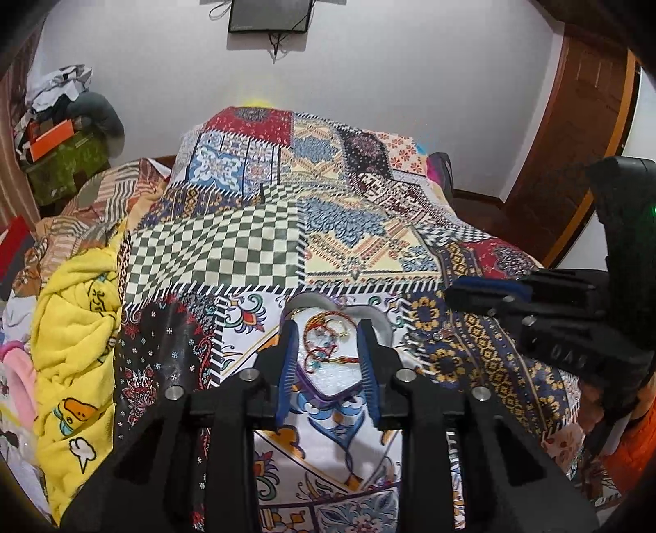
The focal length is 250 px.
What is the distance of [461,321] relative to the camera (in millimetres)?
285

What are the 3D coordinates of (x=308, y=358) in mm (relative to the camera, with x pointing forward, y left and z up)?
(197, 18, -78)

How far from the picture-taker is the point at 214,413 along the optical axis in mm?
61

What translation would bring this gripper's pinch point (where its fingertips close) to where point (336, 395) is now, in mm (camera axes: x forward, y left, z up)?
(41, -6, -65)

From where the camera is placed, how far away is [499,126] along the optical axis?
1.374 metres

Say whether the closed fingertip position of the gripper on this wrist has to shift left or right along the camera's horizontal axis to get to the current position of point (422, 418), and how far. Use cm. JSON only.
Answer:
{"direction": "right", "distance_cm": 2.6}

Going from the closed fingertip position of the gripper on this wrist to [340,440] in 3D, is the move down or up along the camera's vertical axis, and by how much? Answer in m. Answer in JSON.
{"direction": "down", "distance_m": 0.103}

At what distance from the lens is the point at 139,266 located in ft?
0.866

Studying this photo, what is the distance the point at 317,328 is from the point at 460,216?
1.778 m

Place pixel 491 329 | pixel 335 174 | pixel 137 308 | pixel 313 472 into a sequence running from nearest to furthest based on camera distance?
pixel 313 472 → pixel 137 308 → pixel 491 329 → pixel 335 174

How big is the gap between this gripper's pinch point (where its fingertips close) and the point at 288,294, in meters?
0.139

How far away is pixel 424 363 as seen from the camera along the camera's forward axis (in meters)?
0.230

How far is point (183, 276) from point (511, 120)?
7.301ft

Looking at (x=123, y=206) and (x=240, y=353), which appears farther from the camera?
(x=123, y=206)

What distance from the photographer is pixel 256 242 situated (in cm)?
27.5

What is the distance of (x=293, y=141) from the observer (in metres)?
0.623

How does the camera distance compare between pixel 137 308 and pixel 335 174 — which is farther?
pixel 335 174

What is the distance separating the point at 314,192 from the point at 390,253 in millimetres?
204

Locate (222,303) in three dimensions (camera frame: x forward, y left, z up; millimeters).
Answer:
(234, 107, -39)

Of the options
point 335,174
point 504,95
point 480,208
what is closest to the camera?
point 335,174

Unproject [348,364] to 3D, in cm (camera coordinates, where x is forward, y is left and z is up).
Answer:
(19.6, -1.6, -8.3)

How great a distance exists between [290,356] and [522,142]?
7.889ft

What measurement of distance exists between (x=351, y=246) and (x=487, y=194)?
2.178 m

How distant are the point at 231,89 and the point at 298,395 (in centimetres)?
144.8

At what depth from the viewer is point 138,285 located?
249mm

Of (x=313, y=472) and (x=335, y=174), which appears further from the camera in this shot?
(x=335, y=174)

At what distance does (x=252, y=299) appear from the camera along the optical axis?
242 mm
